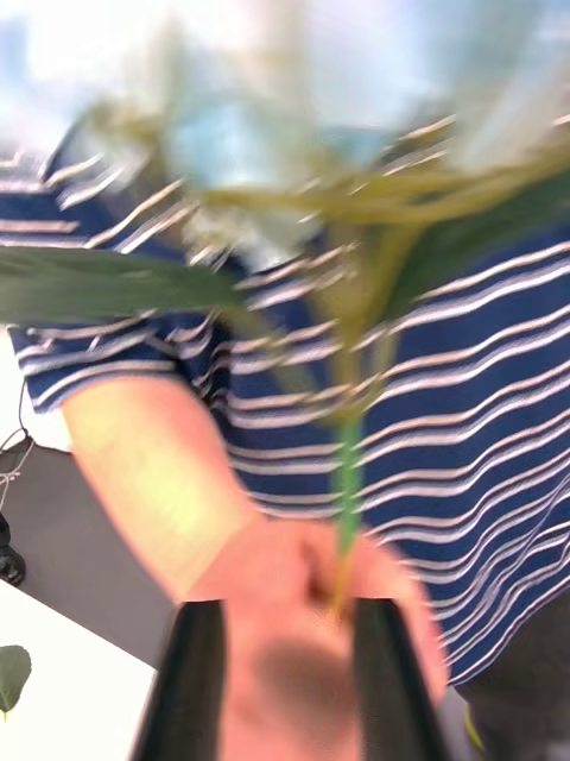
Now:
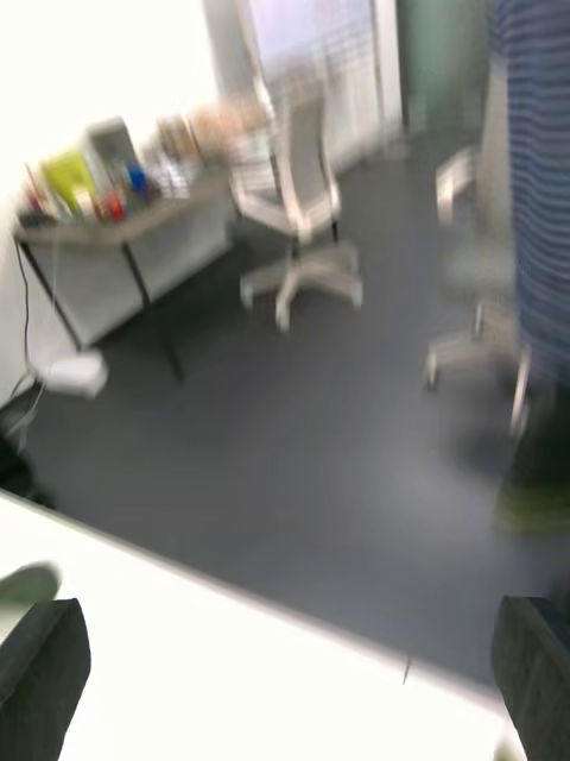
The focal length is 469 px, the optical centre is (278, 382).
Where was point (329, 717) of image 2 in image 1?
out of view
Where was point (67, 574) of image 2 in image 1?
[34, 666]
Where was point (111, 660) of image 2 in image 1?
out of view
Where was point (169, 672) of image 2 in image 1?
out of view
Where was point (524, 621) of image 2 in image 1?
on the gripper
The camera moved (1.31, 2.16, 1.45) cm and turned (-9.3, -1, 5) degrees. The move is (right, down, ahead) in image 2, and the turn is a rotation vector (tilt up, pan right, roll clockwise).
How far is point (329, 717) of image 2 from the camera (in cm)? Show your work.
In image 1: out of view, so can't triangulate
Depth by eye ≈ 36.0 cm
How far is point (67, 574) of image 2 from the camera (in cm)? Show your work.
In image 1: (34, 666)
Lens distortion: small
Corrected for the turn = (34, 666) rotated by (9.3, 1, -5) degrees = (84, 586)
Disparity in x = 84 − 67 = 17 px
Pixels from centre = 84 − 278 = -194 px
Depth = (focal length × move right − pixels from centre × move ahead) ÷ disparity = (469 × 1.31 − (-194) × 1.45) ÷ 17 = (614.39 − (-281.3)) ÷ 17 = 895.69 ÷ 17 = 52.7 cm
